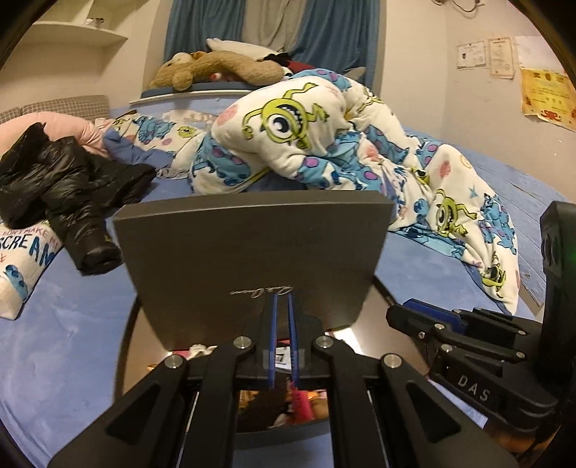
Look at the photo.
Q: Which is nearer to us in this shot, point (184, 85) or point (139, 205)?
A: Point (139, 205).
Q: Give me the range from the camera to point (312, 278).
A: It's 0.258 m away.
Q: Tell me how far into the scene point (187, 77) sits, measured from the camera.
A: Somewhere near 0.882 m.
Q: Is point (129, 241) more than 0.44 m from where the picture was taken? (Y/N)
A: N
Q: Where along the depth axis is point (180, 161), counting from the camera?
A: Around 0.988 m.
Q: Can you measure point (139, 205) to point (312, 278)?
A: Straight line: 0.213 m.
